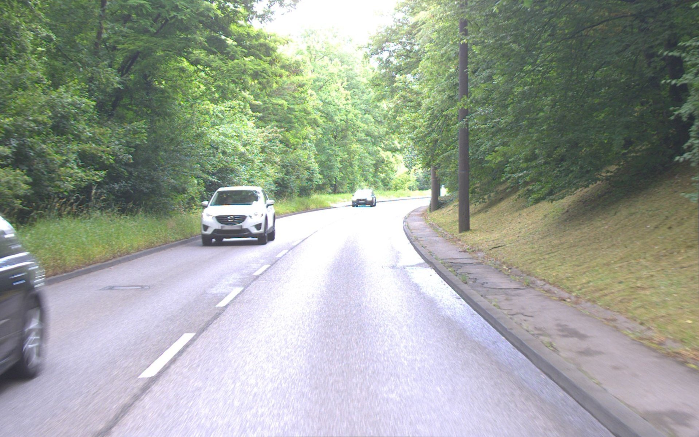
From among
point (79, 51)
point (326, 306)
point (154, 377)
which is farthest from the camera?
point (79, 51)

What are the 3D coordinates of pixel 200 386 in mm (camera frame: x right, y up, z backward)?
(-1146, -1341, -9771)

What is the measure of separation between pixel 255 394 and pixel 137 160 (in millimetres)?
25425

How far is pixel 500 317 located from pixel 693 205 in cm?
806

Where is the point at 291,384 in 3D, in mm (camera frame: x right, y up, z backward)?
(-441, -1349, -9927)

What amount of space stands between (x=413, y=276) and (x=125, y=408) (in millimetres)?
13860

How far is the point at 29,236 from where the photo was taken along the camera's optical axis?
10.4m

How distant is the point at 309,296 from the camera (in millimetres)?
18026

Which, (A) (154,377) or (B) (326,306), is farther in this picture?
(B) (326,306)

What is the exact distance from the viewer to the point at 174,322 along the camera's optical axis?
14.5 m

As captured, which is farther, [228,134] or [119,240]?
[228,134]

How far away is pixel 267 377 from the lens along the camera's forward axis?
34.0 feet

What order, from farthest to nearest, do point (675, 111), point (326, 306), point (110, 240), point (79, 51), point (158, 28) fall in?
1. point (158, 28)
2. point (79, 51)
3. point (675, 111)
4. point (110, 240)
5. point (326, 306)

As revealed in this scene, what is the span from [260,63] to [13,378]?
91.7ft

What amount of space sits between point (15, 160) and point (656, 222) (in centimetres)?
1314

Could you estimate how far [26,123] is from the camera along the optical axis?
85.6ft

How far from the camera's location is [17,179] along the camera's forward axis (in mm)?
22247

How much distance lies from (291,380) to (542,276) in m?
9.91

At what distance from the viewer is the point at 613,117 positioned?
3092cm

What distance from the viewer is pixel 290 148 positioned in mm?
77636

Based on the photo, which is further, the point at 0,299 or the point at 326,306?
the point at 326,306

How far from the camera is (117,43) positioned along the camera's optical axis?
40568 mm

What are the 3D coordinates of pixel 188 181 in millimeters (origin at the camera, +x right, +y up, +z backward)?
(-5139, 1054, -40485)
